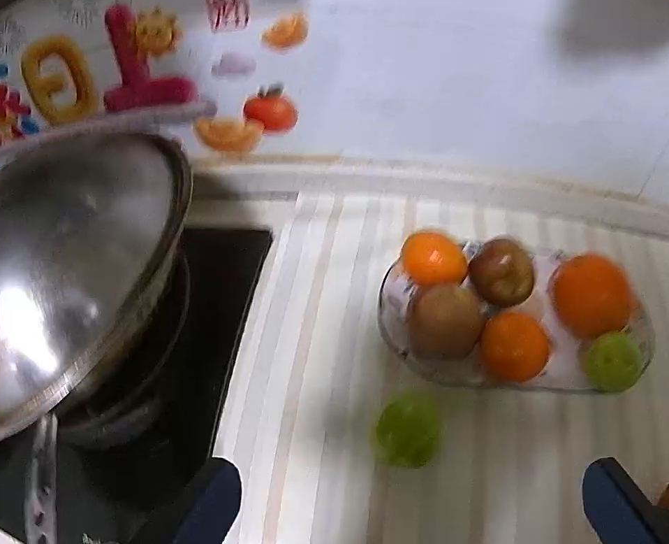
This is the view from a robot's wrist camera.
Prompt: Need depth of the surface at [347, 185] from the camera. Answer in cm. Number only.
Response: 50.4

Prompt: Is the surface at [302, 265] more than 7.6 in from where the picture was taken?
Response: yes

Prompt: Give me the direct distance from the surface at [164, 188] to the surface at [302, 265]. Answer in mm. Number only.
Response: 182

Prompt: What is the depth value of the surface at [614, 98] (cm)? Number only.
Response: 34.4

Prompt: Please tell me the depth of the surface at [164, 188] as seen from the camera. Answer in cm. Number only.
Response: 32.1

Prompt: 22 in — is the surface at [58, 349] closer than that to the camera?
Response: yes

